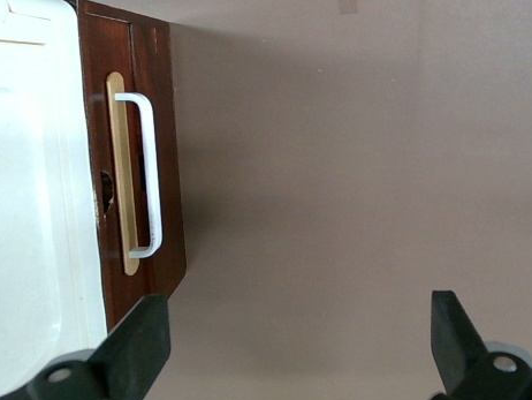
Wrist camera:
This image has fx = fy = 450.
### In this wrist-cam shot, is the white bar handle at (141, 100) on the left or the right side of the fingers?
Left, as far as I can tell.

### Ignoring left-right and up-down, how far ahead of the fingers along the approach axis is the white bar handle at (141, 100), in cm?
28.3 cm along the approach axis.

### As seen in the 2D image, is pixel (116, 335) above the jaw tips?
No.

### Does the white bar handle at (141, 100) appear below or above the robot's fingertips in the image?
The white bar handle at (141, 100) appears above the robot's fingertips in the image.

